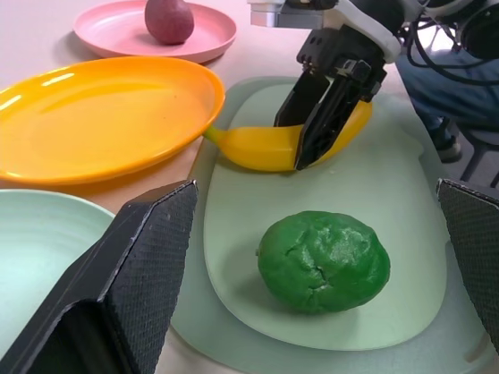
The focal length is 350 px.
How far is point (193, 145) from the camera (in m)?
0.287
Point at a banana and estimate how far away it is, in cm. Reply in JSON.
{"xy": [259, 149], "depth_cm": 26.4}
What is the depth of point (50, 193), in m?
0.208
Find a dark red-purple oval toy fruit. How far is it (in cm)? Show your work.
Pixel: (170, 21)
Endpoints: (145, 18), (193, 18)
Apparent size = 193 - 145 = 48 px
Physical size ~ 5.8 cm
Distance from the camera = focal length * physical size / apparent size = 350 * 5.8 / 48 = 42.3 cm
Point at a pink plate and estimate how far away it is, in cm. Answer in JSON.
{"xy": [112, 29], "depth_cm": 45.9}
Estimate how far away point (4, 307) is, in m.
0.173
